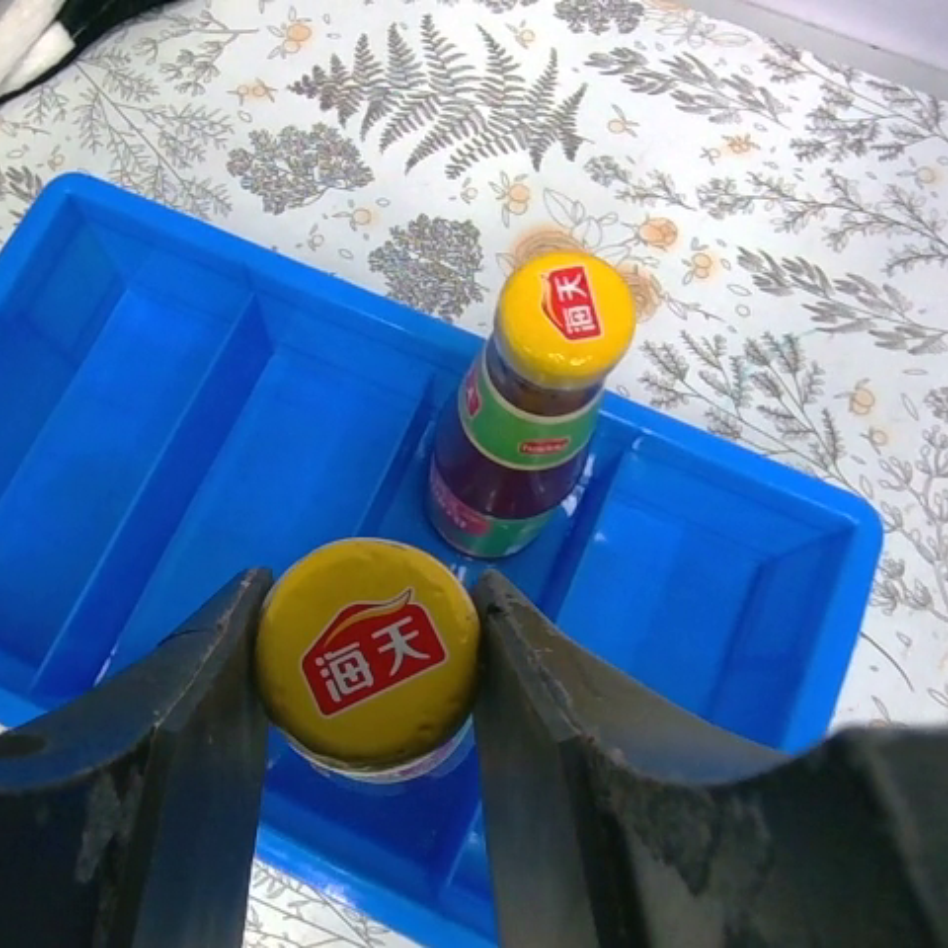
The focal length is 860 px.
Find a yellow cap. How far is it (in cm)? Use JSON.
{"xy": [370, 617], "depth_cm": 11.9}
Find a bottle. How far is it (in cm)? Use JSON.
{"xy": [510, 443], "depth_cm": 24.4}
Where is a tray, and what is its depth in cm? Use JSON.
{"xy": [137, 413], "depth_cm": 40.2}
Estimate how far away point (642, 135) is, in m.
0.444
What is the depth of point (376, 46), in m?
0.463
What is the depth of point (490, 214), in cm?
43.3
